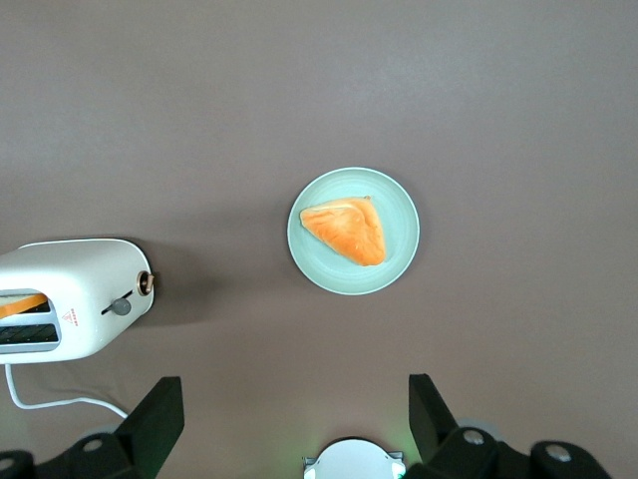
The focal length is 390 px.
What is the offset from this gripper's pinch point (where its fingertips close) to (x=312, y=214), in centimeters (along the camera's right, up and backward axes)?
(-0.7, 9.2, -41.1)

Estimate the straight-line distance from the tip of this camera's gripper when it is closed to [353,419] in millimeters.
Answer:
606

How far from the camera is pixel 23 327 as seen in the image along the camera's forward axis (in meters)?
0.516

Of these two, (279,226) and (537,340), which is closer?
(279,226)

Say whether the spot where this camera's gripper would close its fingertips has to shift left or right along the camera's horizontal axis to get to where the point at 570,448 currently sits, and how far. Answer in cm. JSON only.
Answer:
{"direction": "right", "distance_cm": 6.7}

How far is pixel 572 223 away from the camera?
0.590 m

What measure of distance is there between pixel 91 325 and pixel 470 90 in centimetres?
60.0

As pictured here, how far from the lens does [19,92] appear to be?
56.3 cm

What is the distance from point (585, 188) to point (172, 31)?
25.46 inches

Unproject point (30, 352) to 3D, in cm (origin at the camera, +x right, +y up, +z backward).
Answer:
(-38.2, -14.7, -49.5)

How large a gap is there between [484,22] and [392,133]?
191mm

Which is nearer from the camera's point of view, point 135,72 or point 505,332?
point 135,72

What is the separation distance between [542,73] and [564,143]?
4.16 inches

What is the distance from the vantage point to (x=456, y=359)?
656mm

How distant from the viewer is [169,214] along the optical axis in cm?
60.4

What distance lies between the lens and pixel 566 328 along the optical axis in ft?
2.085

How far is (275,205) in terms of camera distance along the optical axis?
1.952ft

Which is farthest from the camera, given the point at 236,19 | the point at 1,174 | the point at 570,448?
the point at 1,174

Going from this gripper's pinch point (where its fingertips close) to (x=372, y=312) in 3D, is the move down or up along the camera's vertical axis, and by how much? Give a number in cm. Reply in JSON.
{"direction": "down", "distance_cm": 6.7}

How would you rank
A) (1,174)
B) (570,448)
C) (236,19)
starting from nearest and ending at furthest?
(570,448) → (236,19) → (1,174)

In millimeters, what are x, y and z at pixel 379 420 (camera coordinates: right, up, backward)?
(101, -326, -692)

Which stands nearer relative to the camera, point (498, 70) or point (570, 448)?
point (570, 448)

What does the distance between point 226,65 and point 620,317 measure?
739 mm

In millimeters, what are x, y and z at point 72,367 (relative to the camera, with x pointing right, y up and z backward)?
(-451, -229, -682)

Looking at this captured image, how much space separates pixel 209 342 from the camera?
26.03 inches

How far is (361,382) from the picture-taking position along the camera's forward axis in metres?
0.673

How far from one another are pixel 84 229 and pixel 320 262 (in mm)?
385
